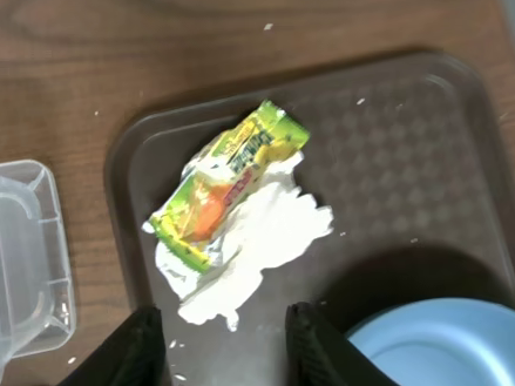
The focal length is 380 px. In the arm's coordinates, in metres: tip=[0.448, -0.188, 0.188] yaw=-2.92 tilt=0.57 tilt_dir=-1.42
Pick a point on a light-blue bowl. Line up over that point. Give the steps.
Light-blue bowl: pixel (459, 349)
Spot straight below the gripper: (207, 262)
Gap right in the picture ≈ 0.190 m
Gap up in the picture ≈ -0.065 m
Picture right, in the arm's axes = (cos(yaw), sin(yaw)) = (cos(-2.92), sin(-2.92)) = (-0.976, -0.220)
Picture up, in the arm's axes = (-sin(yaw), cos(yaw)) = (0.220, -0.976)
Move = gap right × picture right + gap up × picture up = 0.190 × (-0.976, -0.220) + (-0.065) × (0.220, -0.976) = (-0.200, 0.022) m
New position = tip + move = (0.448, -0.188) + (-0.200, 0.022) = (0.248, -0.166) m
Distance to move = √((-0.200)² + 0.022²) = 0.201 m
Lined up before moving (within 0.02 m)? 0.201 ≥ 0.02, so no
